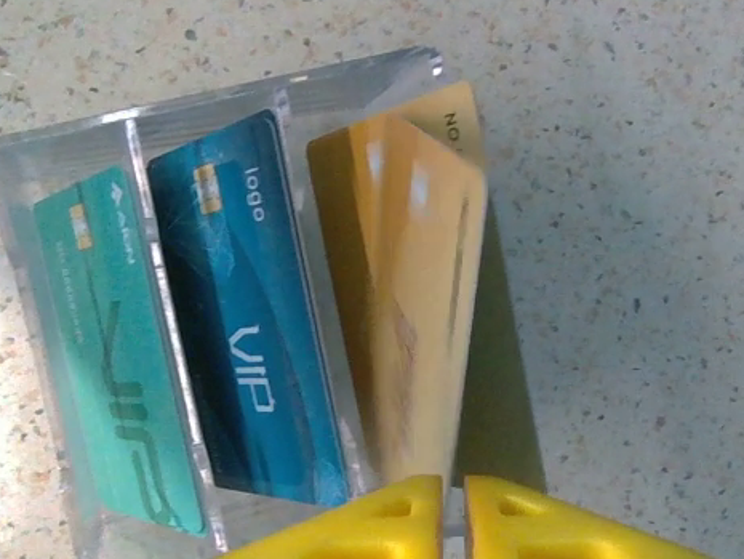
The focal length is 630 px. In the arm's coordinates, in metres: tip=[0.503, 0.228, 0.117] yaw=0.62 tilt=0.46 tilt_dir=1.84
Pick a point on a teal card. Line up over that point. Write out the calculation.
Teal card: at (104, 364)
Going straight down, the gripper lands at: (439, 472)
Gap right in the image: about -0.076 m
Gap up in the image: about 0.011 m
Image right, in the arm's axes = (cos(yaw), sin(yaw)) = (cos(0.62), sin(0.62)) = (0.814, 0.581)
Image up, in the arm's axes = (-sin(yaw), cos(yaw)) = (-0.581, 0.814)
Move = gap right * image right + gap up * image up = -0.076 * (0.814, 0.581) + 0.011 * (-0.581, 0.814) = (-0.068, -0.035) m
Target = tip + move = (0.503, 0.228) + (-0.068, -0.035) = (0.435, 0.193) m
Length of the move = sqrt((-0.068)^2 + (-0.035)^2) = 0.076 m
Lined up already (within 0.02 m)? 0.076 >= 0.02, so no
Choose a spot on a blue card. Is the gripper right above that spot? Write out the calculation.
Blue card: at (250, 316)
Going straight down, the gripper lands at: (439, 472)
Gap right in the image: about -0.037 m
Gap up in the image: about 0.024 m
Image right, in the arm's axes = (cos(yaw), sin(yaw)) = (cos(0.62), sin(0.62)) = (0.814, 0.581)
Image up, in the arm's axes = (-sin(yaw), cos(yaw)) = (-0.581, 0.814)
Move = gap right * image right + gap up * image up = -0.037 * (0.814, 0.581) + 0.024 * (-0.581, 0.814) = (-0.044, -0.002) m
Target = tip + move = (0.503, 0.228) + (-0.044, -0.002) = (0.459, 0.226) m
Length of the move = sqrt((-0.044)^2 + (-0.002)^2) = 0.044 m
Lined up (within 0.02 m)? 0.044 >= 0.02, so no
